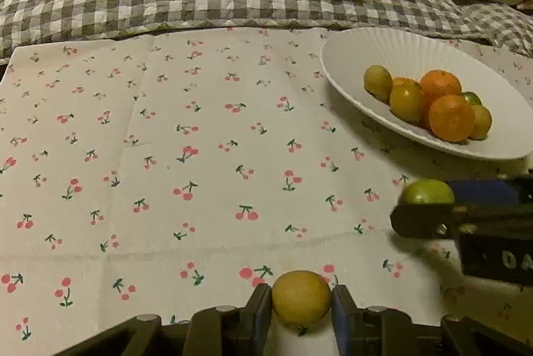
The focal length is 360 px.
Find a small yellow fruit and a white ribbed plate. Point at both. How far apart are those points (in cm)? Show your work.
Small yellow fruit: pixel (300, 294), depth ≈ 14.6 cm
White ribbed plate: pixel (351, 51), depth ≈ 32.1 cm
Difference in the image plane ≈ 19.1 cm
Depth difference = 32.1 - 14.6 = 17.5 cm
Distance = √(difference in the image plane² + depth difference²) = √(19.1² + 17.5²) = 25.9 cm
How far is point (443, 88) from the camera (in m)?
0.300
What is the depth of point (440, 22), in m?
0.444
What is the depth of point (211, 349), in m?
0.080
